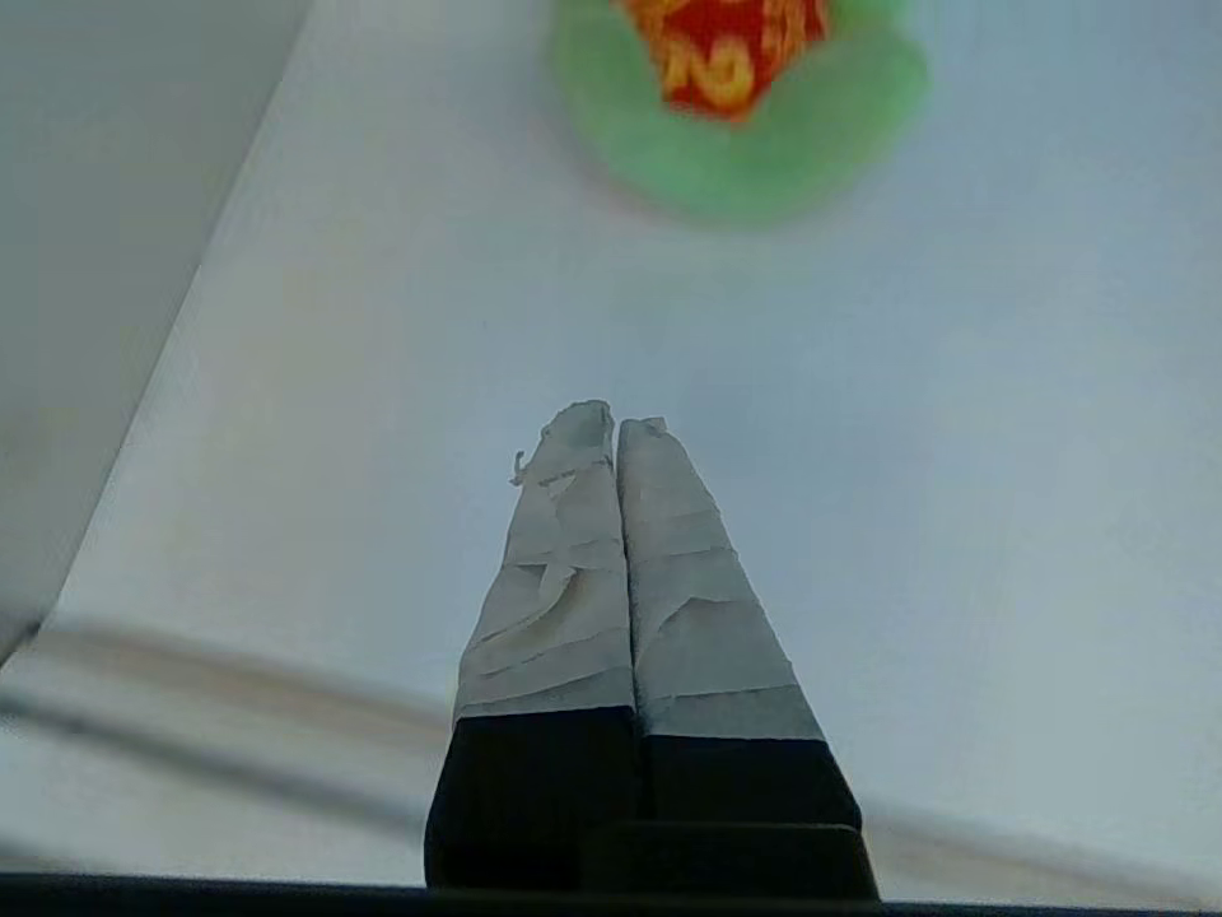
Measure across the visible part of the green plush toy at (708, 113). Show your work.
Actual size ≈ 11.7 cm
Edge pixels: (574, 113), (914, 113)
Size in pixels = 914 − 574 = 340 px
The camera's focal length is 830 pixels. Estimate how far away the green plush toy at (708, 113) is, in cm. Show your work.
Depth = focal length × actual size / size in pixels = 830 × 11.7 / 340 = 28.6 cm
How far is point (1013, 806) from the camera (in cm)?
21.6
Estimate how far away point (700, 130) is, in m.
0.29
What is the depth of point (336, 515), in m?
0.26
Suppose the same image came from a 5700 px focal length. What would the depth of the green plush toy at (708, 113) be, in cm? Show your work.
Depth = focal length × actual size / size in pixels = 5700 × 11.7 / 340 = 196.1 cm
